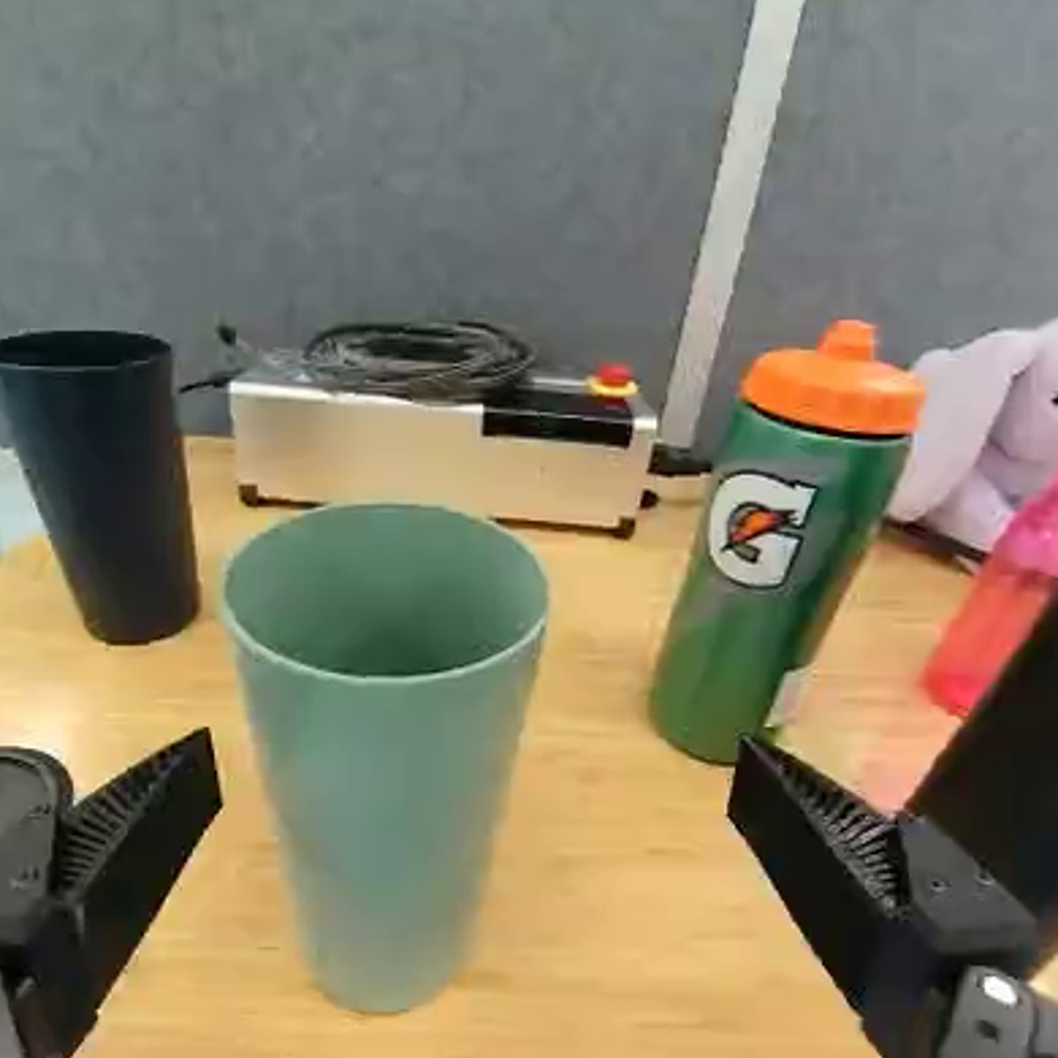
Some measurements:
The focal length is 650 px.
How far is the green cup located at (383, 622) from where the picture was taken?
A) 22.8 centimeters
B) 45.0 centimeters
A)

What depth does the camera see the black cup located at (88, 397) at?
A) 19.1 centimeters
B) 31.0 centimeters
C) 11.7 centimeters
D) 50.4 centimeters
B)

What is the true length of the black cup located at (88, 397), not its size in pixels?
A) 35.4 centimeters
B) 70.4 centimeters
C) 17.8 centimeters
C)

